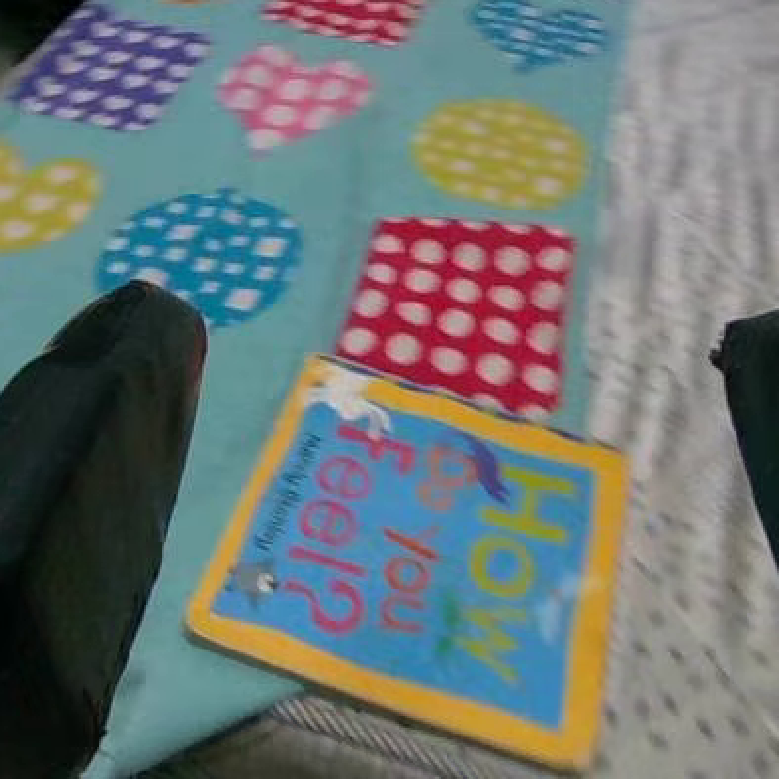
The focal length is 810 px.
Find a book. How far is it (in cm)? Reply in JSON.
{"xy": [414, 560], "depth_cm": 39.0}
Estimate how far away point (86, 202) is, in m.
0.555
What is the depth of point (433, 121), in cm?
63.6
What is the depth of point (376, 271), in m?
0.524
